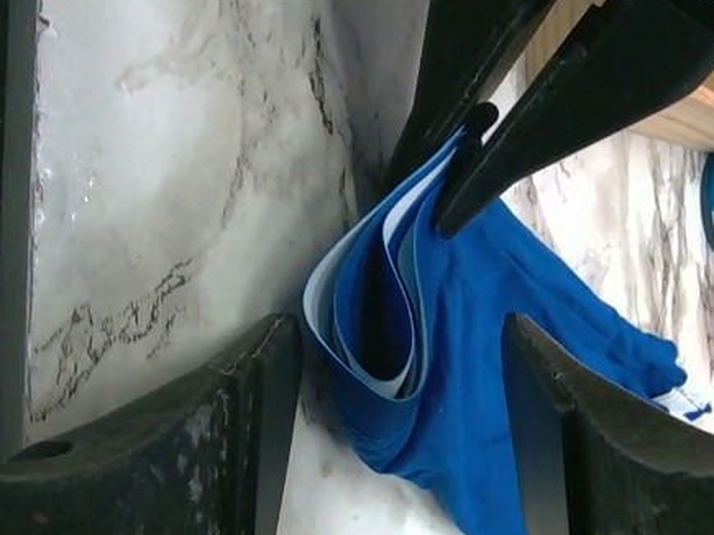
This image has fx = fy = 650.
Prompt: Point (504,502) vs point (572,74): is the first one farther from the camera?
[A] No
[B] Yes
Response: B

Prompt: distance camera point (466,205)
[A] 15.8 centimetres
[B] 3.6 centimetres
[C] 33.0 centimetres
[D] 7.6 centimetres
Response: A

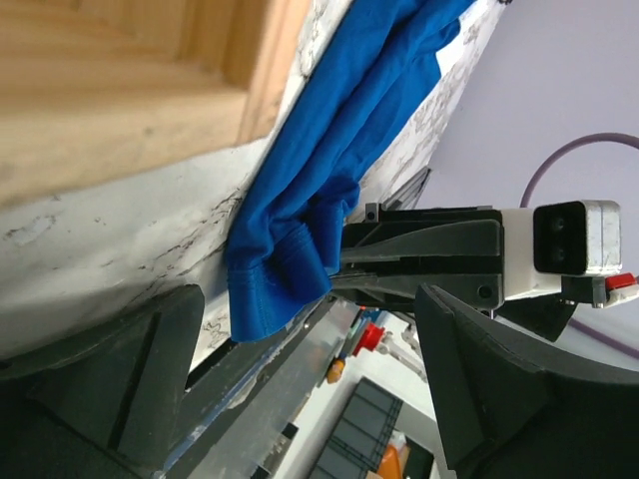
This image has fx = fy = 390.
Prompt: Point (505,313) vs point (364,312): is the first one farther from the camera?
[A] No
[B] Yes
Response: A

Prompt: distance camera point (484,277)
[A] 45.6 centimetres
[B] 11.7 centimetres
[C] 5.9 centimetres
[D] 23.1 centimetres
Response: D

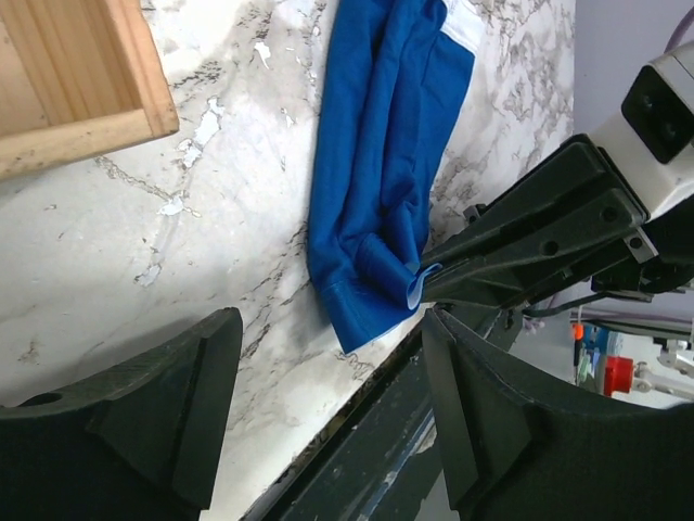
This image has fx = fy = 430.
Prompt: Point (254,432) vs point (647,126): is the first one farther from the camera?
[A] Yes
[B] No
Response: B

Prompt: distance camera point (264,417)
[A] 62.8 centimetres
[B] 116.0 centimetres
[C] 34.0 centimetres
[D] 18.4 centimetres
Response: D

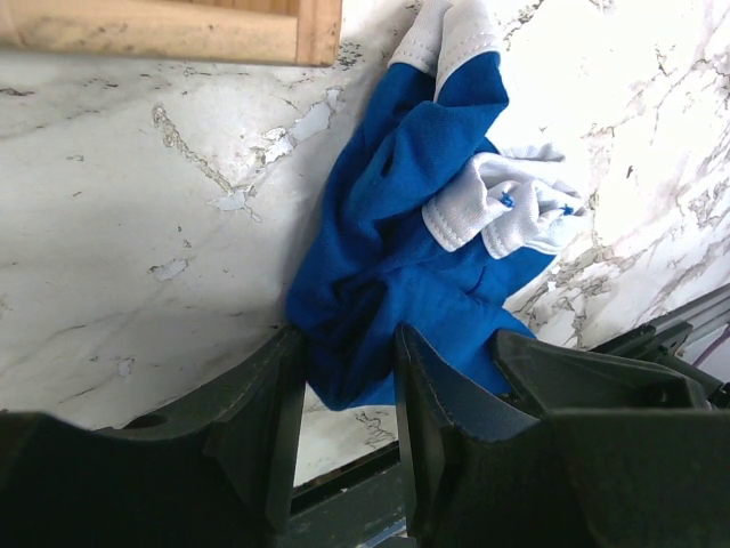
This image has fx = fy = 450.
Prompt: Point (375,408) vs point (332,317): is the first one farther from the camera?
[A] Yes
[B] No
Response: A

Prompt: distance camera point (449,244)
[A] 92.9 centimetres
[B] 24.3 centimetres
[C] 47.5 centimetres
[D] 12.4 centimetres
Response: D

